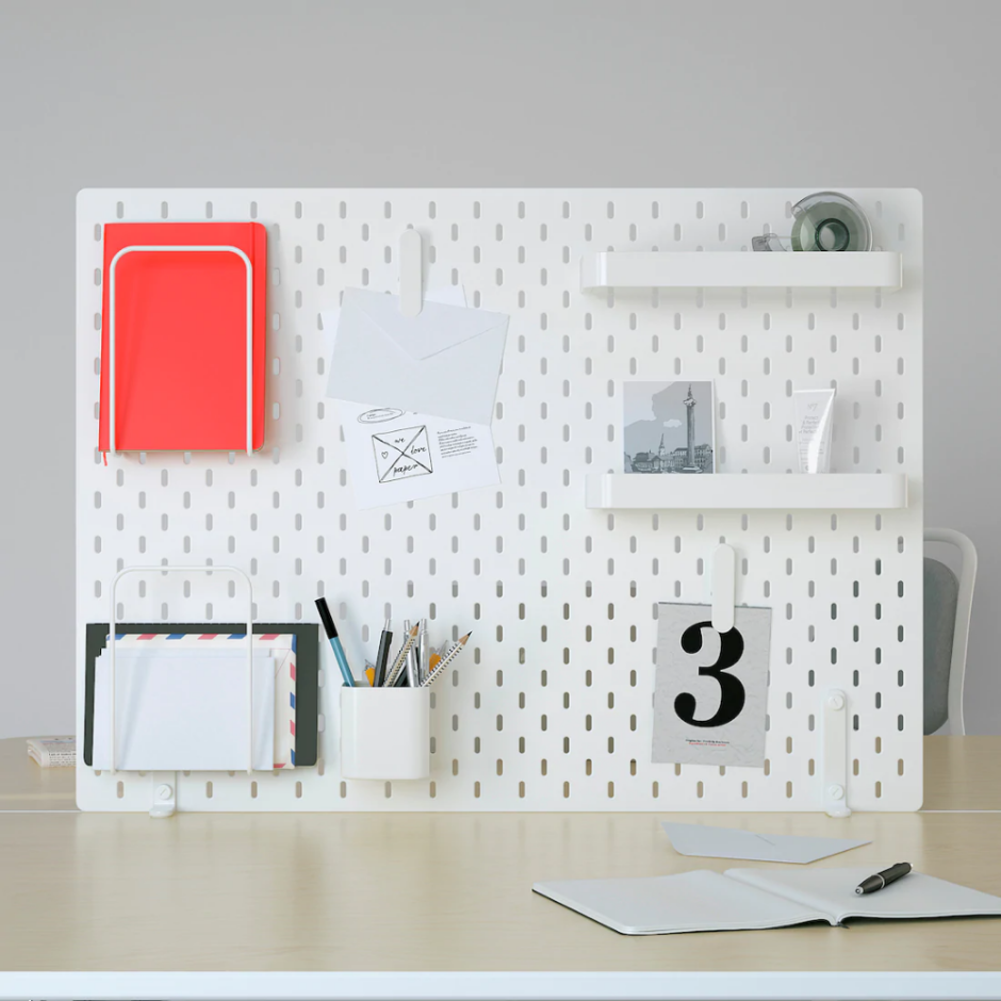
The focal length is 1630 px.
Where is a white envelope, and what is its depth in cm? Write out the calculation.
Pixel: (752, 844)
Opposite edges: (665, 832), (869, 842)
Size in pixels = √((869 - 665)² + (842 - 832)²) = 204 px
True size ≈ 17.0 cm
Depth = focal length × true size / size in pixels = 1630 × 17.0 / 204 = 135.8 cm
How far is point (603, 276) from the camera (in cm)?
144.2
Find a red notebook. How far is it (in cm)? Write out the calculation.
Pixel: (182, 335)
Opposite edges: (178, 450), (189, 223)
Size in pixels = √((189 - 178)² + (450 - 223)²) = 227 px
True size ≈ 20.5 cm
Depth = focal length × true size / size in pixels = 1630 × 20.5 / 227 = 147.2 cm
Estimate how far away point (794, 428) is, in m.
1.468
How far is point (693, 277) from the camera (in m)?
1.440
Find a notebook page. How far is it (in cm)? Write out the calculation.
Pixel: (675, 903)
Opposite edges: (532, 888), (826, 918)
Size in pixels = √((826 - 532)² + (918 - 888)²) = 296 px
True size ≈ 21.7 cm
Depth = focal length × true size / size in pixels = 1630 × 21.7 / 296 = 119.5 cm
